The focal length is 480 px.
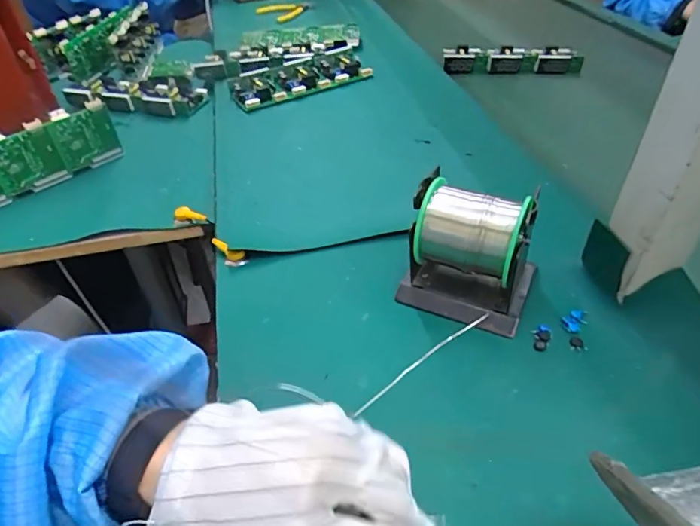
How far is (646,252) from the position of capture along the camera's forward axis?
31.7 cm

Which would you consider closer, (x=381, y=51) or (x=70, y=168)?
(x=70, y=168)

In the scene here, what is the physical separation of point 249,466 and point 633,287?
283 mm

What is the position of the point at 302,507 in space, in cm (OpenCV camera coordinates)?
(-2.1, 10.7, 21.3)

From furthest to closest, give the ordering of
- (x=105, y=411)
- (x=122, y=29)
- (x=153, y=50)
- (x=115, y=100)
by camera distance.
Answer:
(x=153, y=50)
(x=122, y=29)
(x=115, y=100)
(x=105, y=411)

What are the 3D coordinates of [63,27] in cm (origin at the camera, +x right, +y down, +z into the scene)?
(-48.8, -40.1, 82.6)

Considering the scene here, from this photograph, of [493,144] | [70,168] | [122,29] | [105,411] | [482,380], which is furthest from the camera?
[122,29]

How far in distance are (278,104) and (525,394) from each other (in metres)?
0.523

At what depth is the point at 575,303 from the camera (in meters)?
0.371

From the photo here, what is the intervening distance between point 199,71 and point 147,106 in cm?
11.5

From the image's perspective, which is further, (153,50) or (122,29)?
(153,50)

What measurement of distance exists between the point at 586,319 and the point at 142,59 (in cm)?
82.6

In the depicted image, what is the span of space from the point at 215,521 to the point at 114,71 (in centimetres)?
79.8

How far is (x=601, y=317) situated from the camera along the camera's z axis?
35.4cm

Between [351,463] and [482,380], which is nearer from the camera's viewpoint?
[351,463]

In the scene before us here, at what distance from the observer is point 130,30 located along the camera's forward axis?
83.5 cm

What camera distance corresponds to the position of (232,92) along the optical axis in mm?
704

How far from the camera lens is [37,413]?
0.233 m

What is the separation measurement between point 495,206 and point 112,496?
0.287 metres

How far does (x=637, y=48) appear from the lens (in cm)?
60.6

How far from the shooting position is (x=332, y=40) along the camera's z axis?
0.802 meters

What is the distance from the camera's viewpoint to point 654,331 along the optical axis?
0.324 meters

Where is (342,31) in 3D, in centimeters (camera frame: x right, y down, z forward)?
(-1.2, -38.9, 81.4)
